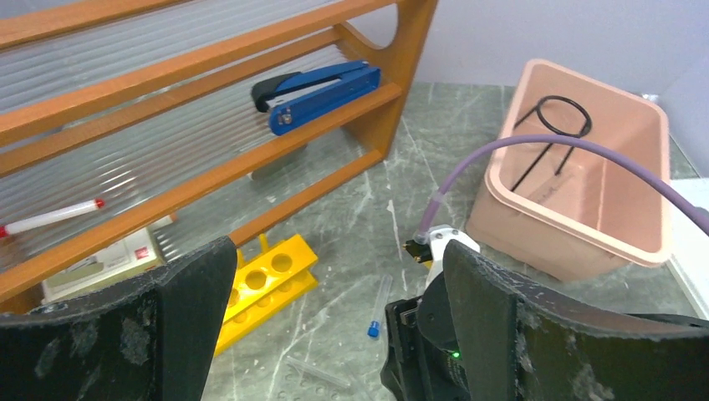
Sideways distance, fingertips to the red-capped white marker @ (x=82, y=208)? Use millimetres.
left by 238
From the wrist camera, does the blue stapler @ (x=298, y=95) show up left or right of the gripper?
left
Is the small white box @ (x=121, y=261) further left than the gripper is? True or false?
True.
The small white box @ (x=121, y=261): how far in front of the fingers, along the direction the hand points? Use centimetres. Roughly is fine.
12
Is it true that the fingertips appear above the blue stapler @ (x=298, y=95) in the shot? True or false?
False.
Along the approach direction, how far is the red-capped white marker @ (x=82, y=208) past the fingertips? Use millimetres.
115
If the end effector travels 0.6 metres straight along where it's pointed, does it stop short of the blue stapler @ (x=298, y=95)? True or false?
False.
